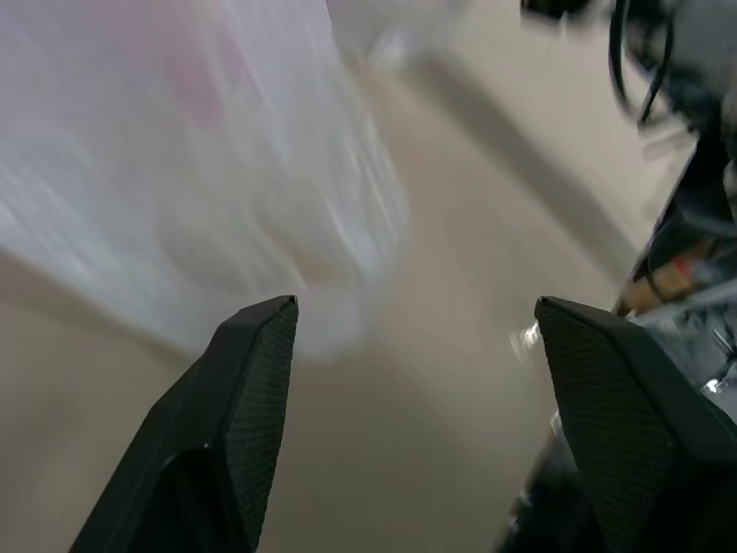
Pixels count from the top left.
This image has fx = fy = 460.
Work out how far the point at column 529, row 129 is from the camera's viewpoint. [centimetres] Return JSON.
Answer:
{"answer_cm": 36.8}
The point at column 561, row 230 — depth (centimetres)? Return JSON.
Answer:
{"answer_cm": 32.8}
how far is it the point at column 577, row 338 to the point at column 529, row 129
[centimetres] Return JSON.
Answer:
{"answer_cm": 32.6}
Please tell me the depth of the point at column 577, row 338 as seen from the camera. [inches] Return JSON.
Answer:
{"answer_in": 3.3}
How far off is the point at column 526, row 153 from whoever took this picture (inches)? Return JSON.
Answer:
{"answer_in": 13.8}
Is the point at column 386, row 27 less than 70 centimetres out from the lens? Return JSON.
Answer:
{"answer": true}
